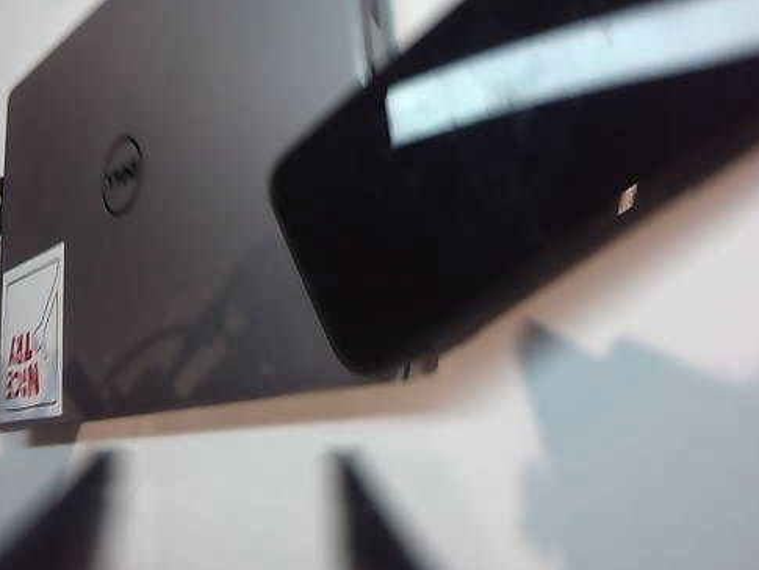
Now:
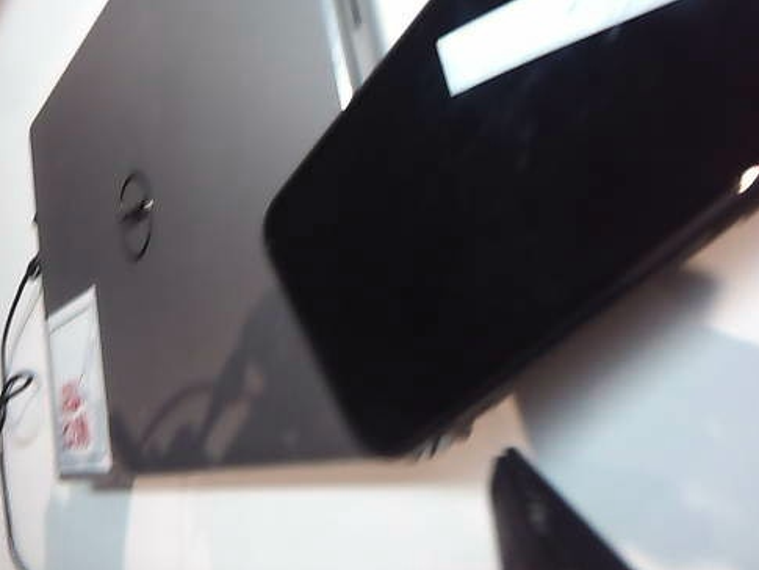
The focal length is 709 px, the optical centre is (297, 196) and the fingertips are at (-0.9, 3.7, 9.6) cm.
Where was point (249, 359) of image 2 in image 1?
[230, 303]
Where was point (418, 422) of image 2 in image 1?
[401, 340]
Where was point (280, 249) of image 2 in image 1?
[285, 198]
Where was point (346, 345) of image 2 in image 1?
[341, 279]
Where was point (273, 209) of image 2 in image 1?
[283, 161]
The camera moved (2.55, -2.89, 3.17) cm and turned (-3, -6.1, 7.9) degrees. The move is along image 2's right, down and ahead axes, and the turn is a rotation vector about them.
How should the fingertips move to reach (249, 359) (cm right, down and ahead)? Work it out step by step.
Match in image 1: (230, 303)
Lens distortion: small
Without the rotation = (230, 303) rotated by (3, 6.1, -7.9) degrees = (318, 268)
Shift in y = 268 - 359 = -91 px
Pixels from centre = 268 - 196 = 72 px
Depth = (focal length · move down - pixels from centre · move ahead) / shift = (709 · (-2.89) - 72 · 3.17) / (-91) = (-2049.01 - 228.24) / (-91) = -2277.25 / (-91) = 25.0 cm
Right of the camera = (x - centre x) · depth / focal length = (249 - 297) · 25.0 / 709 = -1.7 cm
Down from the camera = (y - centre y) · depth / focal length = (359 - 196) · 25.0 / 709 = 5.7 cm
From the fingertips = (right, down, depth) - fingertips = (-1.7, 5.7, 25.0) - (-0.9, 3.7, 9.6) = (-0.8, 2.0, 15.4) cm
If I closed now, would that point be between the fingertips? no
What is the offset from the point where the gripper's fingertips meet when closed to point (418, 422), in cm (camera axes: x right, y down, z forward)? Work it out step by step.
Match in image 1: (401, 340)
Lens distortion: small
Without the rotation = (401, 340) rotated by (3, 6.1, -7.9) degrees = (495, 284)
Shift in y = 284 - 422 = -138 px
Pixels from centre = 284 - 196 = 88 px
Depth = (focal length · move down - pixels from centre · move ahead) / shift = (709 · (-2.89) - 88 · 3.17) / (-138) = (-2049.01 - 278.96) / (-138) = -2327.97 / (-138) = 16.9 cm
Right of the camera = (x - centre x) · depth / focal length = (418 - 297) · 16.9 / 709 = 2.9 cm
Down from the camera = (y - centre y) · depth / focal length = (422 - 196) · 16.9 / 709 = 5.4 cm
From the fingertips = (right, down, depth) - fingertips = (2.9, 5.4, 16.9) - (-0.9, 3.7, 9.6) = (3.8, 1.7, 7.3) cm
If I closed now, would that point be between the fingertips? no
